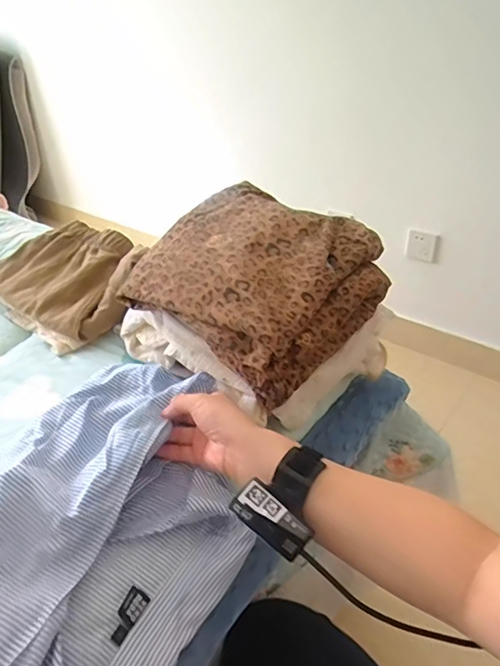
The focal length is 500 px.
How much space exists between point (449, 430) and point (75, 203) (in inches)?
74.31

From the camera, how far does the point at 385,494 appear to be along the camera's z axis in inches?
16.88

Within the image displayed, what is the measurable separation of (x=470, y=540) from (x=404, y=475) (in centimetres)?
34.9

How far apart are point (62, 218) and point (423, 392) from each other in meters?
1.824

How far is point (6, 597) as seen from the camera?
41.6 centimetres

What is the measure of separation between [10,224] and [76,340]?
478mm

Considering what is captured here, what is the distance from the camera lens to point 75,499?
18.47 inches

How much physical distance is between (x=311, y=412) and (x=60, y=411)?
0.297 m

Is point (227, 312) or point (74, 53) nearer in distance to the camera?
point (227, 312)

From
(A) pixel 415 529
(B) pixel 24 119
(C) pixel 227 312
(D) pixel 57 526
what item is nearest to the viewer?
(A) pixel 415 529

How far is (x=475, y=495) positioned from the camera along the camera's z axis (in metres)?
1.453

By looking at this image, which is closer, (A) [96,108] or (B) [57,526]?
(B) [57,526]

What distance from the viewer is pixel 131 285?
25.37 inches

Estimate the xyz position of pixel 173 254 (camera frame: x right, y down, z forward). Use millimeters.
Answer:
(-100, -103, 647)

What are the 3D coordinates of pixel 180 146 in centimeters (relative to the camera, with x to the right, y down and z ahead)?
(-26.1, -70.2, 186.8)

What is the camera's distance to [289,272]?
594 mm

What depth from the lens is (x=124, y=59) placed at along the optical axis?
5.779 feet

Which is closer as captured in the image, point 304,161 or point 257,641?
point 257,641

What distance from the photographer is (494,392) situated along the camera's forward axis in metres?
1.467

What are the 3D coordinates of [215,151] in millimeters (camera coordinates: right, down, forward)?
(-125, -657, 1801)

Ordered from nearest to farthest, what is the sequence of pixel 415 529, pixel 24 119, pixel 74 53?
1. pixel 415 529
2. pixel 74 53
3. pixel 24 119

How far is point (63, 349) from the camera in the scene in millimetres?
736

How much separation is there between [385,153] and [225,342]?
3.169 ft
